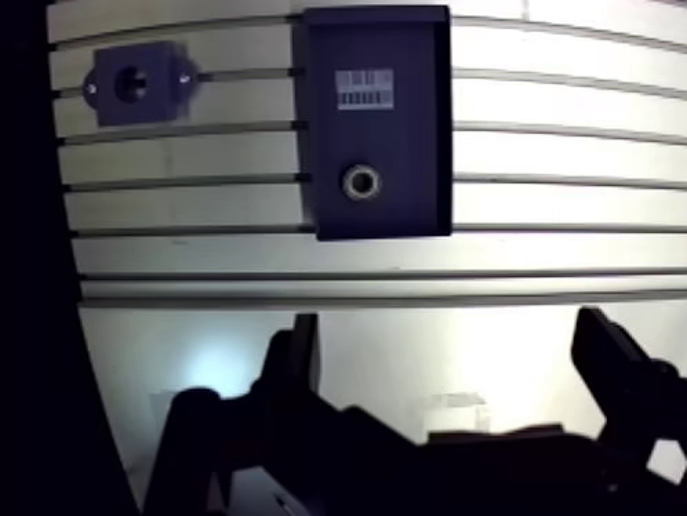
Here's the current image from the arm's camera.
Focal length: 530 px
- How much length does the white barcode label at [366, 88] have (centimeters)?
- About 5.2 centimeters.
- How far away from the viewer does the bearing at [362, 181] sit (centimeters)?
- About 48.8 centimeters.
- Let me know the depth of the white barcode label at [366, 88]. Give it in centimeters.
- About 45.9 centimeters.
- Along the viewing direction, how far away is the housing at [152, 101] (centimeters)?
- About 44.1 centimeters.
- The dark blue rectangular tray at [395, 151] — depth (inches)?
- About 18.9 inches.
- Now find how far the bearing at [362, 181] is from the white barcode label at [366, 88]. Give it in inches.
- About 3.4 inches.
